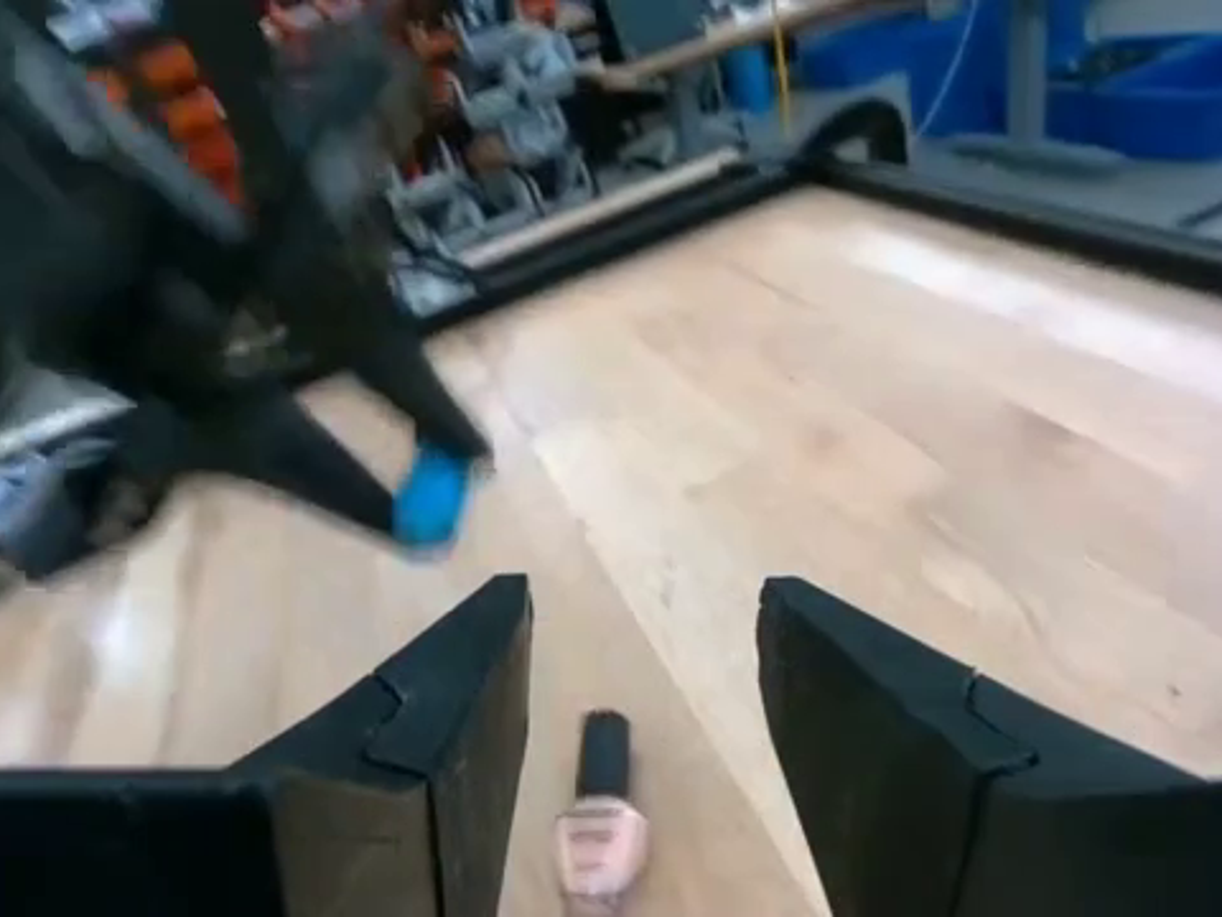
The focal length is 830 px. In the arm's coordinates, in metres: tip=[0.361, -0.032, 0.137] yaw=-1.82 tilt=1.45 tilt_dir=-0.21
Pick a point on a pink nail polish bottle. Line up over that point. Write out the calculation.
Pink nail polish bottle: at (602, 824)
Where the gripper would land: below the image
Offset right in the image ≈ -0.038 m
Offset up in the image ≈ 0.063 m
Image right, in the arm's axes = (cos(yaw), sin(yaw)) = (cos(-1.82), sin(-1.82)) = (-0.247, -0.969)
Image up, in the arm's axes = (-sin(yaw), cos(yaw)) = (0.969, -0.247)
Move = offset right · image right + offset up · image up = -0.038 · (-0.247, -0.969) + 0.063 · (0.969, -0.247) = (0.070, 0.021) m
Goal = tip + move = (0.361, -0.032) + (0.070, 0.021) = (0.431, -0.011) m
Length of the move = √(0.070² + 0.021²) = 0.073 m
Lined up before the move (within 0.02 m)? 0.073 ≥ 0.02, so no
